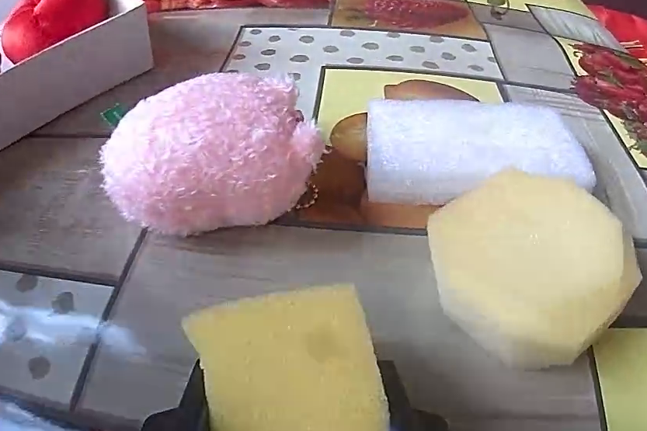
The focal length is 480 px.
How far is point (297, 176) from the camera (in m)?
0.153
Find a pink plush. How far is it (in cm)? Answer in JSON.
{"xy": [216, 149], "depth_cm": 14.3}
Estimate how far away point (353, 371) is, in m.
0.099
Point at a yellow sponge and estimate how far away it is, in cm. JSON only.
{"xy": [293, 387], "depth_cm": 9.9}
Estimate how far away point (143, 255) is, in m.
0.163
